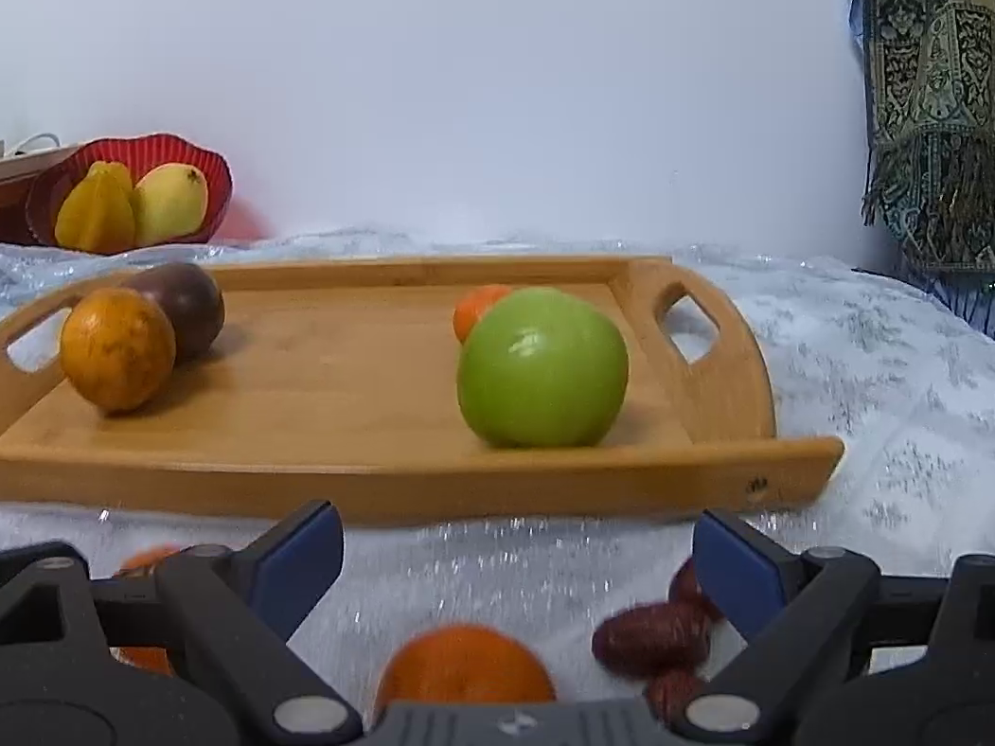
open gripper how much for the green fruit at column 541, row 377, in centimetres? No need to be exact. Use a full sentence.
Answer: Measured across, the green fruit at column 541, row 377 comes to 6 centimetres.
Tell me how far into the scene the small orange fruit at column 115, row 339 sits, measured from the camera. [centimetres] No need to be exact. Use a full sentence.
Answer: The depth of the small orange fruit at column 115, row 339 is 26 centimetres.
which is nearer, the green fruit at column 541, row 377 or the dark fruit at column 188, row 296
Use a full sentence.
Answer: In the comparison between the green fruit at column 541, row 377 and the dark fruit at column 188, row 296, the closer to the camera is the green fruit.
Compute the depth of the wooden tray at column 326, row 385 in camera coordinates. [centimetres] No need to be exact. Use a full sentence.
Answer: Looking through the camera, the wooden tray at column 326, row 385 is about 31 centimetres away.
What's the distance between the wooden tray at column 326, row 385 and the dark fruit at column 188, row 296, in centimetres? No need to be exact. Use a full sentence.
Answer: In the real scene, the wooden tray at column 326, row 385 and the dark fruit at column 188, row 296 are separated by 9 centimetres, point to point.
